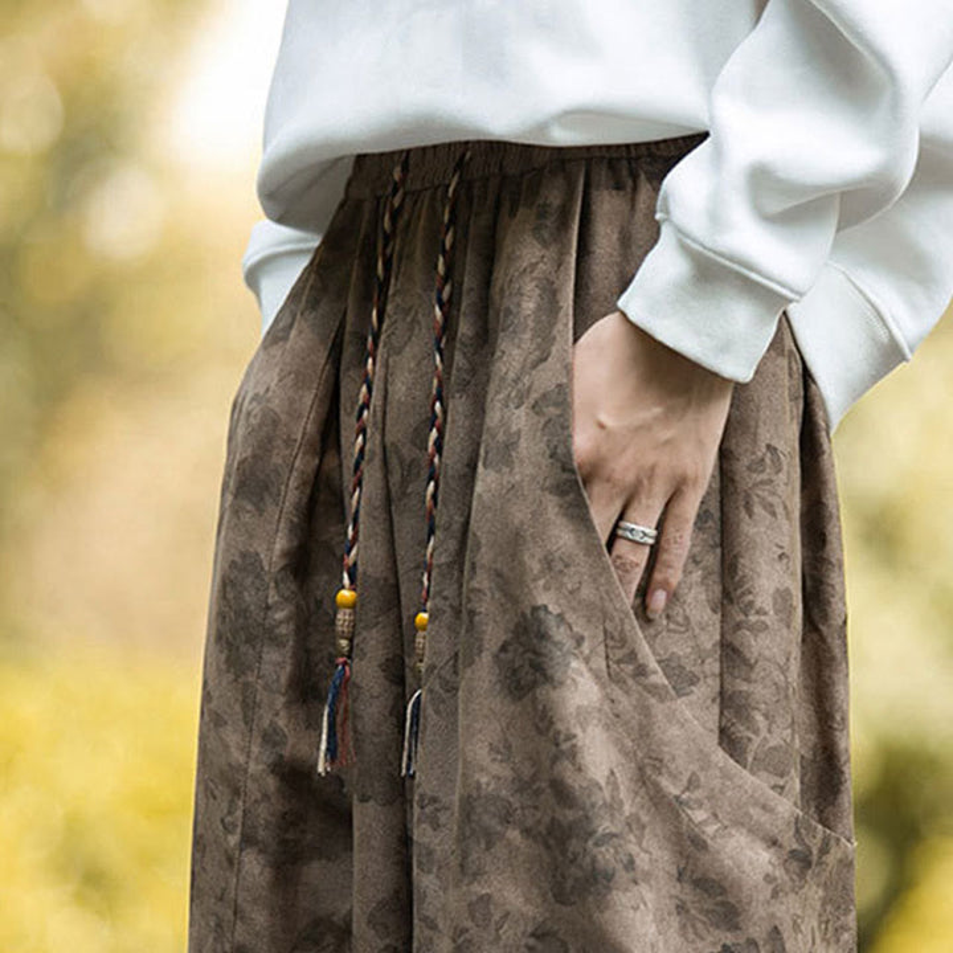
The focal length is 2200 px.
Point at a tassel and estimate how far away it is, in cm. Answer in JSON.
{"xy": [339, 691], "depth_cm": 119.5}
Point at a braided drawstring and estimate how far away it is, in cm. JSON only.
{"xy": [433, 455], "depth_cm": 117.5}
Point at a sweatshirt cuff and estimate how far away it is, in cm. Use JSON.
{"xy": [703, 305], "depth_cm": 107.5}
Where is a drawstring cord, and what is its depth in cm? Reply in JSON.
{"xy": [344, 597], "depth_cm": 120.5}
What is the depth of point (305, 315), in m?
1.286
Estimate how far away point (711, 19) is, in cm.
113.3
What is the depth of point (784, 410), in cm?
116.2
